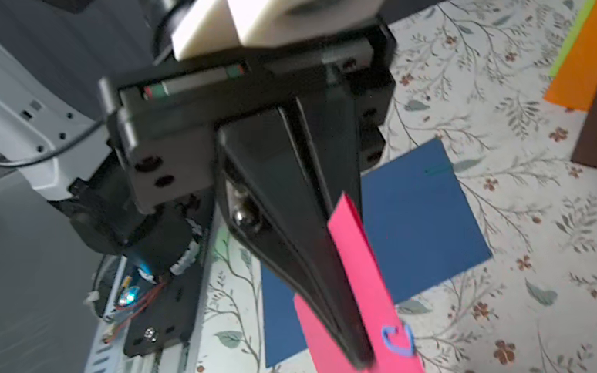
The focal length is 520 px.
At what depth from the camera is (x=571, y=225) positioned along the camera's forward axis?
0.390 m

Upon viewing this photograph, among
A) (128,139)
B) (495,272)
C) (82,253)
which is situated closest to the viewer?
(128,139)

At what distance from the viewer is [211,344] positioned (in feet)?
1.705

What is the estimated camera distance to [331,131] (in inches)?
6.72

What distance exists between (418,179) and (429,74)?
150mm

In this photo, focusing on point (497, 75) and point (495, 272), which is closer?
point (495, 272)

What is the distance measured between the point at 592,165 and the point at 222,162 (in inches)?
14.14

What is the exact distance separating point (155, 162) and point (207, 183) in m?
0.026

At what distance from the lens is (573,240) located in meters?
0.382

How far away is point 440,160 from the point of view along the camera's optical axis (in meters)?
0.501

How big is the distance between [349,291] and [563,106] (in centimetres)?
39.5

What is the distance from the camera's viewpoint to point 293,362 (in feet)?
1.514

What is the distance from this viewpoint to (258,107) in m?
0.172

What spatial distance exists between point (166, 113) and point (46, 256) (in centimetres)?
64.8

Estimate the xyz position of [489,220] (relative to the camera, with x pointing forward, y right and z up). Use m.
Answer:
(0.435, 0.167, -0.028)

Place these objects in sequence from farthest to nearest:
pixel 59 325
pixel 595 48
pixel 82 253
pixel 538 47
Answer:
pixel 82 253
pixel 59 325
pixel 538 47
pixel 595 48

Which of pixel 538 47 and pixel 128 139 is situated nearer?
pixel 128 139

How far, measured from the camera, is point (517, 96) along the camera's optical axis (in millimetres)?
499

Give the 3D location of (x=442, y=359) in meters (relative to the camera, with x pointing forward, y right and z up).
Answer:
(0.390, 0.109, -0.120)

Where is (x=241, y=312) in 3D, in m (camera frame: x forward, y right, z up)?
(0.525, -0.047, -0.107)

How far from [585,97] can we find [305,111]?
0.394 meters

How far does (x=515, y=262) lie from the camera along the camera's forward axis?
0.400 m

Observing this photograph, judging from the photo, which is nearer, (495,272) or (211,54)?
(211,54)
